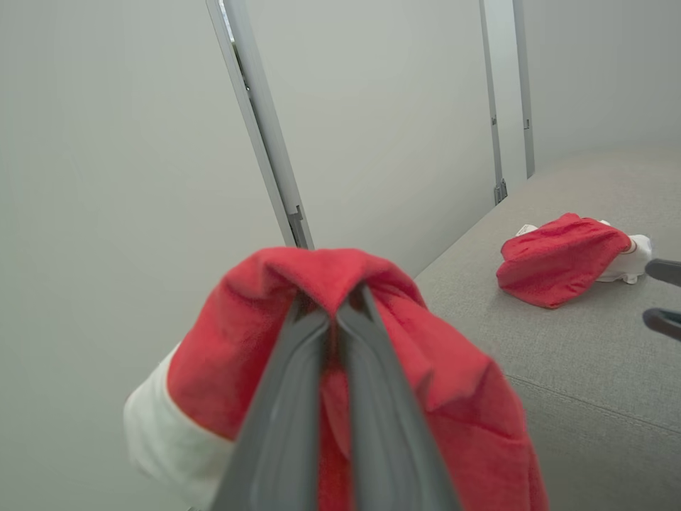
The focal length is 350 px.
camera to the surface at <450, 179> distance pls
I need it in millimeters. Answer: 1249mm
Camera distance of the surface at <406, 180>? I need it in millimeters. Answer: 1053mm
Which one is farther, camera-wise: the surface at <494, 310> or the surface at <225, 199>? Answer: the surface at <225, 199>
